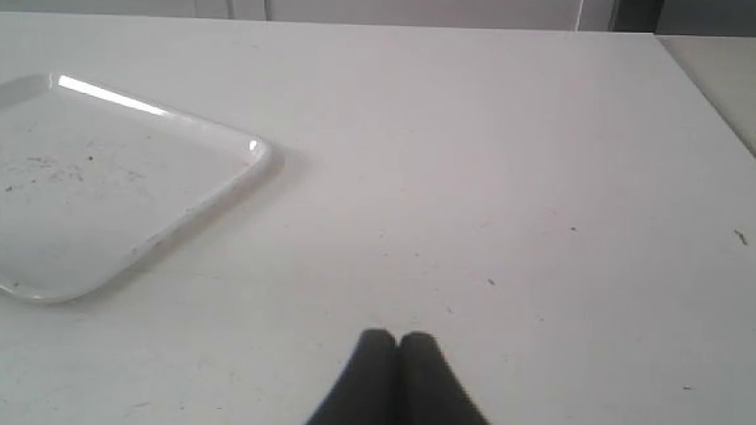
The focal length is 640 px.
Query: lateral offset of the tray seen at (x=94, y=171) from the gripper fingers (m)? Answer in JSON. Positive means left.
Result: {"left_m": 0.20}
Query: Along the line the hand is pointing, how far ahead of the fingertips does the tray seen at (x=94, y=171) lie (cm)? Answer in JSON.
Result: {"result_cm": 33}
